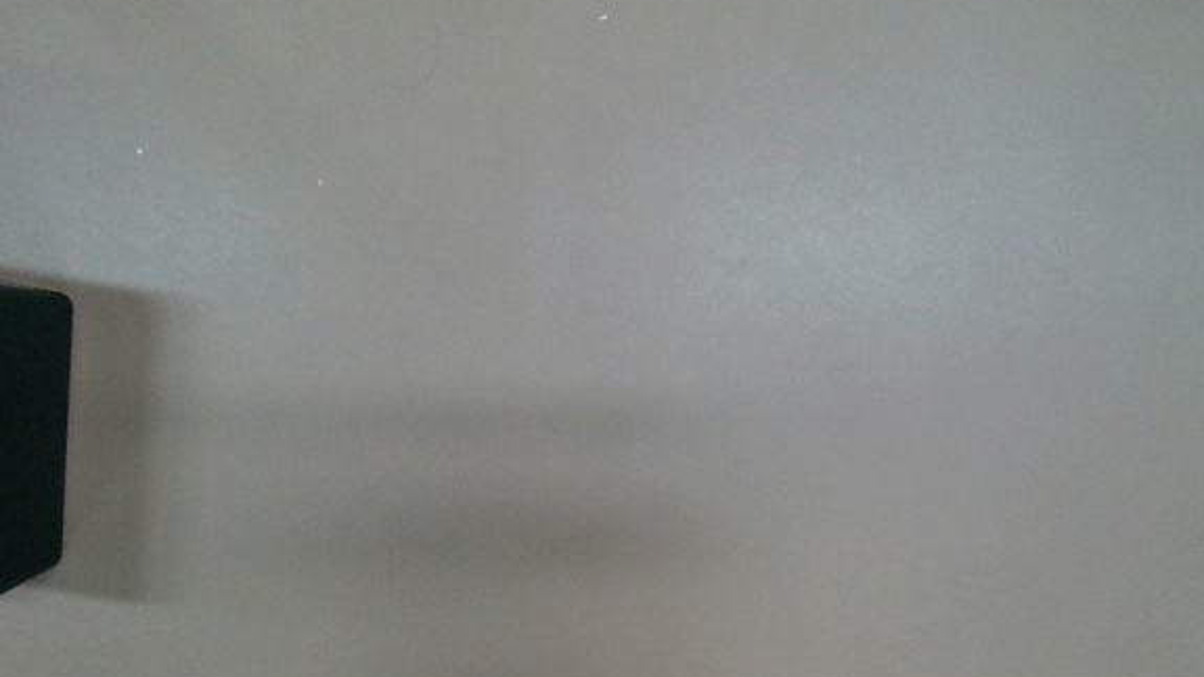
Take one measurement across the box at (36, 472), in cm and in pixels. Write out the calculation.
True size ≈ 22.3 cm
Edge pixels: (36, 288), (36, 575)
Size in the image = 575 − 288 = 287 px
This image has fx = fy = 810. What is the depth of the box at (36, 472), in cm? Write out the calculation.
Depth = focal length × true size ÷ size in the image = 810 × 22.3 ÷ 287 = 62.9 cm
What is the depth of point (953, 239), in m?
0.590
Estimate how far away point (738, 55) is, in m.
0.576
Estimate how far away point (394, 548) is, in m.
0.644
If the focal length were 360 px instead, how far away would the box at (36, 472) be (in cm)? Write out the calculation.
Depth = focal length × true size ÷ size in the image = 360 × 22.3 ÷ 287 = 28.0 cm
